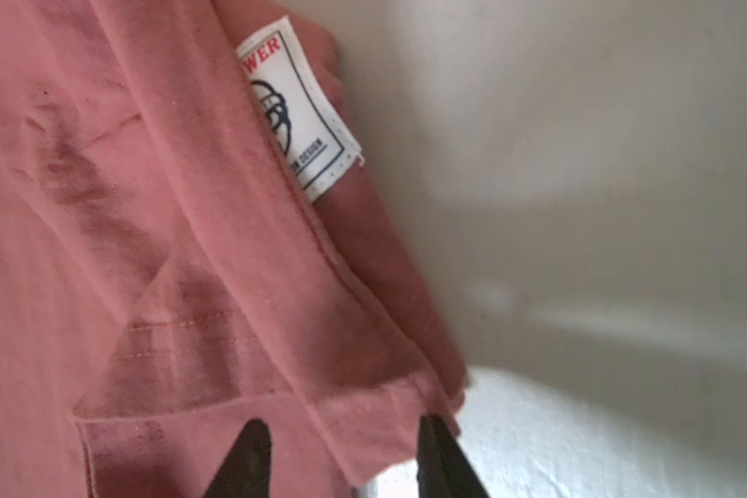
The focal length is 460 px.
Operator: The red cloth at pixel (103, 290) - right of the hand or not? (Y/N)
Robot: N
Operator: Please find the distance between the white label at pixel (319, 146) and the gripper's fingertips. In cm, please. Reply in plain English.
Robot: Straight-line range from the fingertips to the white label at pixel (319, 146): 5.8 cm.
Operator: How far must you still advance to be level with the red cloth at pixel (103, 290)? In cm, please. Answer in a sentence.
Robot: The fingertips would come level with the red cloth at pixel (103, 290) after a forward move of 6.4 cm.
